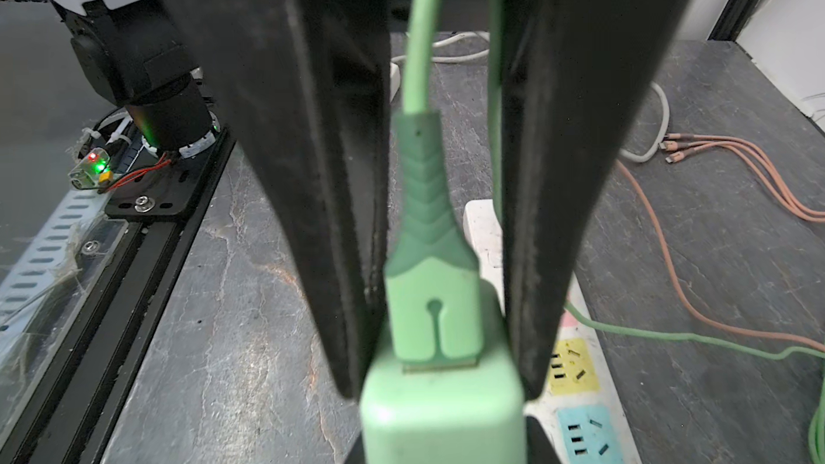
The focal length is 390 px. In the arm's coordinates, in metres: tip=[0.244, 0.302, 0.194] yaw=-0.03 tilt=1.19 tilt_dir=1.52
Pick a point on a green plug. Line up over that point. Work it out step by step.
Green plug: pixel (432, 279)
Where the gripper would land: (444, 435)
Offset right in the picture ≈ -0.005 m
Offset up in the picture ≈ 0.007 m
Picture right, in the arm's axes = (cos(yaw), sin(yaw)) = (cos(-0.03), sin(-0.03)) = (1.000, -0.030)
Picture up, in the arm's axes = (-sin(yaw), cos(yaw)) = (0.030, 1.000)
Move = offset right · picture right + offset up · picture up = -0.005 · (1.000, -0.030) + 0.007 · (0.030, 1.000) = (-0.005, 0.007) m
Goal = tip + move = (0.244, 0.302) + (-0.005, 0.007) = (0.239, 0.309) m
Distance to move = √((-0.005)² + 0.007²) = 0.009 m
Already lined up (within 0.02 m)? 0.009 < 0.02, so yes
